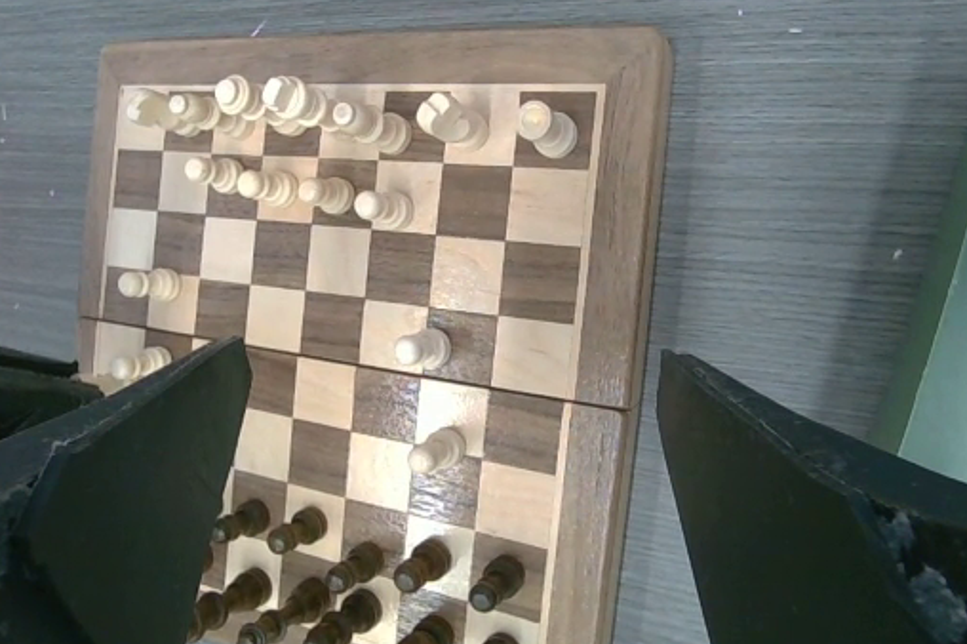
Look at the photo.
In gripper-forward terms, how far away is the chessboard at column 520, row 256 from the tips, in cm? It's 11.2 centimeters.
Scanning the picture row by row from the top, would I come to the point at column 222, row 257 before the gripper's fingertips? Yes.
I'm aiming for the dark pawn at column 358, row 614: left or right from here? I'm going with left.
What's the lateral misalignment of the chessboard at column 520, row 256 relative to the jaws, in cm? About 2.5 centimeters right.
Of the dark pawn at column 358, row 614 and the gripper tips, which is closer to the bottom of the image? The dark pawn at column 358, row 614 is closer to the bottom edge than the gripper tips.
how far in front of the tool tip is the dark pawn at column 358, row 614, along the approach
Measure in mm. Roughly 8 millimeters.
